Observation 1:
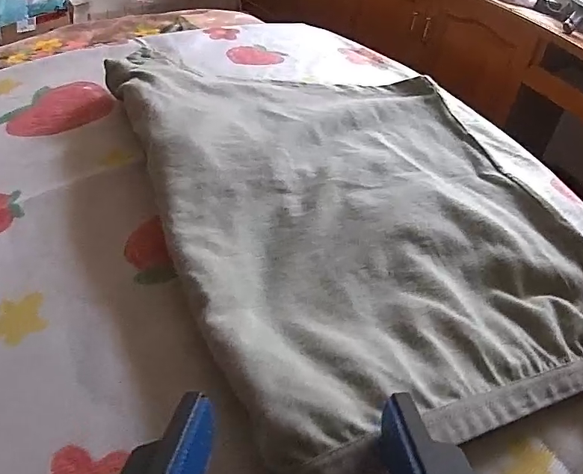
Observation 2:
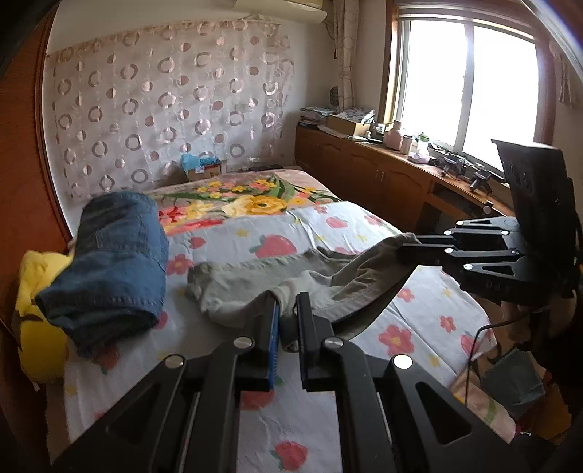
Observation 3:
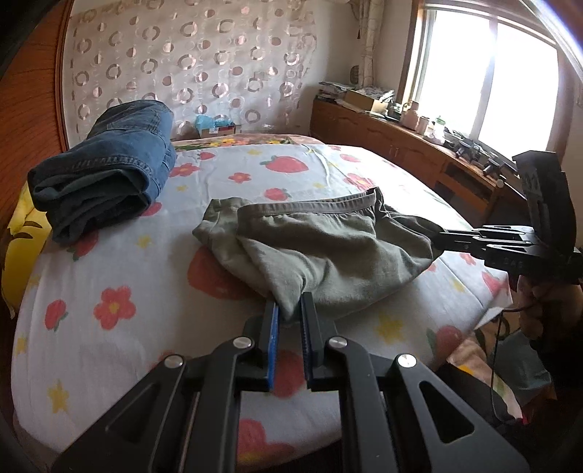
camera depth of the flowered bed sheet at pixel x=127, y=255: 17.9 centimeters.
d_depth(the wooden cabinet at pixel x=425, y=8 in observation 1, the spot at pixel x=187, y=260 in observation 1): 112.9 centimeters.
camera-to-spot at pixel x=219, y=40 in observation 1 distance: 38.8 centimeters.
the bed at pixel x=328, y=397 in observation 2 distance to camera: 19.8 centimeters.
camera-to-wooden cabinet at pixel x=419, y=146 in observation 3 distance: 117.3 centimeters.
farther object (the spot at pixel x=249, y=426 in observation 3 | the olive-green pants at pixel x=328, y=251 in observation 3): The olive-green pants at pixel x=328, y=251 in observation 3.
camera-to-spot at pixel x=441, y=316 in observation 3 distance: 17.0 centimeters.
